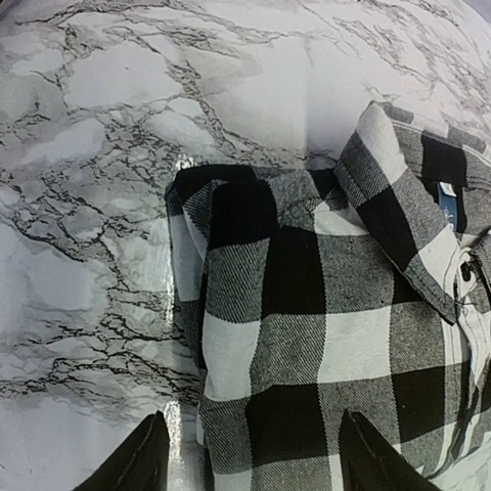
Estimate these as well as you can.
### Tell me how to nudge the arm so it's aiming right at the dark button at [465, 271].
12.5 centimetres right, then 0.3 centimetres up

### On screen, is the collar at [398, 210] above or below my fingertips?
above

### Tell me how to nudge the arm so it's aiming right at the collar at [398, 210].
6.6 centimetres right, then 4.3 centimetres up

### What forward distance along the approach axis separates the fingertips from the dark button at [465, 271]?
9.4 centimetres

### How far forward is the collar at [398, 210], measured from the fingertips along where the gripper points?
8.1 centimetres

